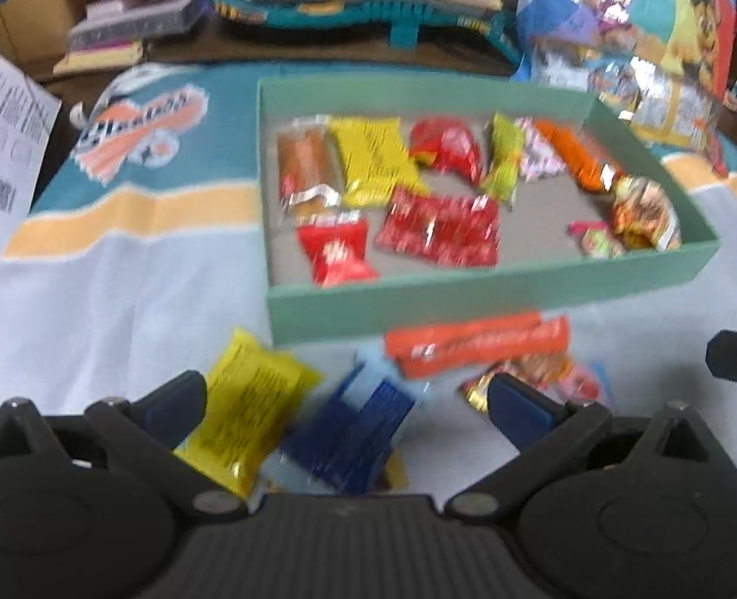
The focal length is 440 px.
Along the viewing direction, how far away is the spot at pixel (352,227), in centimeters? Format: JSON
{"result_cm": 30.4}
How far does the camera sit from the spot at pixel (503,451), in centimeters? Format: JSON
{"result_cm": 24.5}
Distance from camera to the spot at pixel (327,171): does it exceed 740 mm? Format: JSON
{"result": false}
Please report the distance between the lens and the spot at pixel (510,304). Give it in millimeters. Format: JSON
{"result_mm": 284}
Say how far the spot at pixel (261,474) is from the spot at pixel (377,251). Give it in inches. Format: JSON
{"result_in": 7.1}
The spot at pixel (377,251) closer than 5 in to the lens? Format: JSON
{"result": false}
